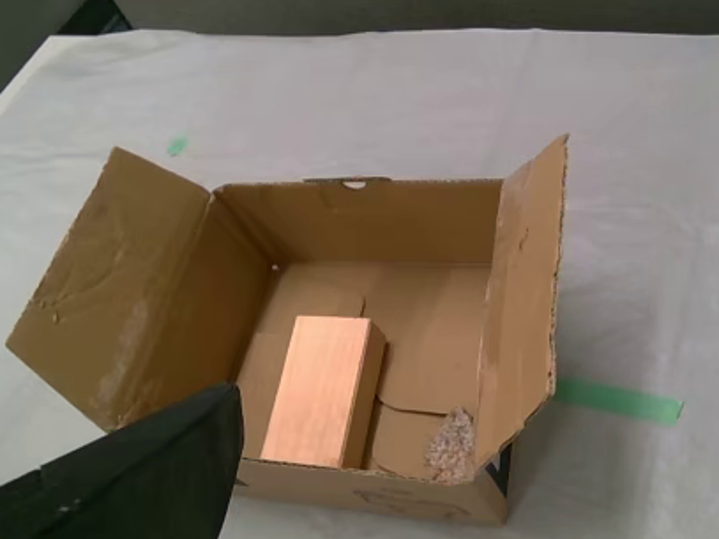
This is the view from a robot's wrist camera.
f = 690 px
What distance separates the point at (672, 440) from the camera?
36.6 cm.

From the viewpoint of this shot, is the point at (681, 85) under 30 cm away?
No.

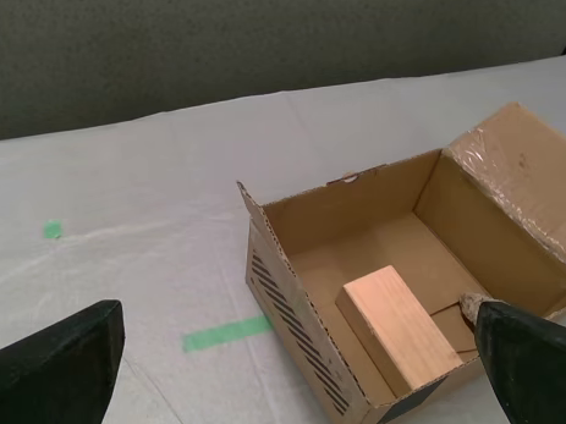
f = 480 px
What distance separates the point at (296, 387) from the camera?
36.8 cm.

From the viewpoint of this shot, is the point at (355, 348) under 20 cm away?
No.

